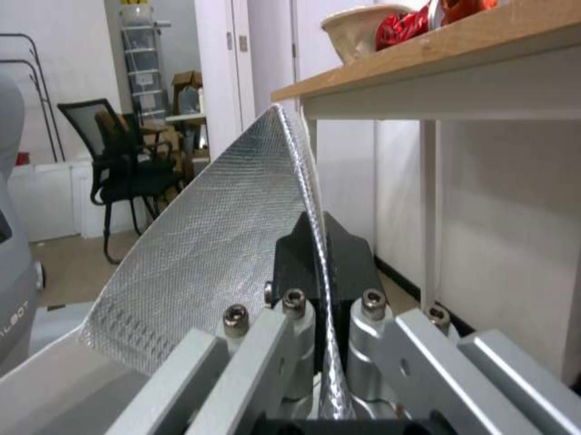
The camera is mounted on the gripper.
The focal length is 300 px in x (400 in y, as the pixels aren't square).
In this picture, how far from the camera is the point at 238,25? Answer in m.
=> 1.07 metres
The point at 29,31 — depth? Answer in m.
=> 2.68 metres
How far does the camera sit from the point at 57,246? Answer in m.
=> 2.36 metres
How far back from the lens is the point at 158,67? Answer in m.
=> 3.71 metres
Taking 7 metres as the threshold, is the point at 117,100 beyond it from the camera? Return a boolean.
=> false
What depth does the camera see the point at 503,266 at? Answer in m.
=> 0.94 metres
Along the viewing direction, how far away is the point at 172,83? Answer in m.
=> 4.16 metres
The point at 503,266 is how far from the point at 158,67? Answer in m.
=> 3.97 metres
